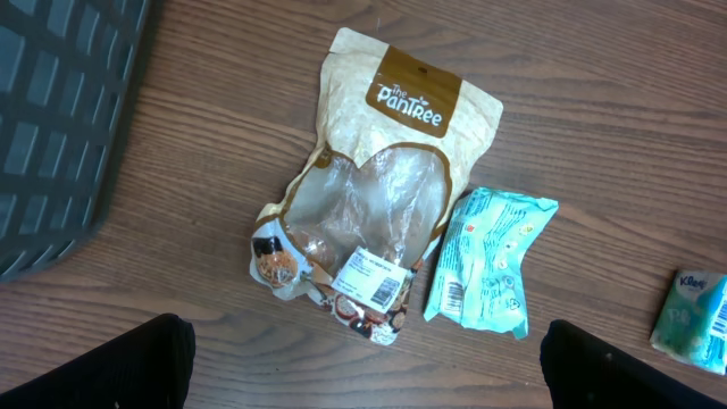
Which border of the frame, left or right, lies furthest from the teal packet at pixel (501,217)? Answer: Left
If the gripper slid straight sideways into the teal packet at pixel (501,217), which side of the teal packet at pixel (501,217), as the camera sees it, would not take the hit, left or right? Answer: Right
